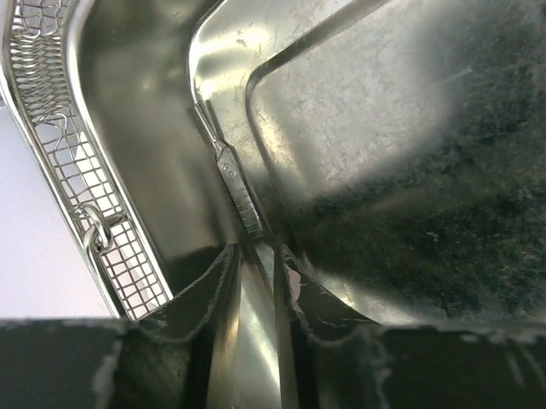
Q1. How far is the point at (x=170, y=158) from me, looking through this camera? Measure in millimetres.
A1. 127 mm.

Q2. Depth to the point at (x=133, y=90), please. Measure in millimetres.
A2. 119 mm.

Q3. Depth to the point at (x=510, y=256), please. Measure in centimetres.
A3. 9.1 cm.

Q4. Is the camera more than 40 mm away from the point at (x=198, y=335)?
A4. Yes.

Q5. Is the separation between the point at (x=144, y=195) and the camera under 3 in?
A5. No.

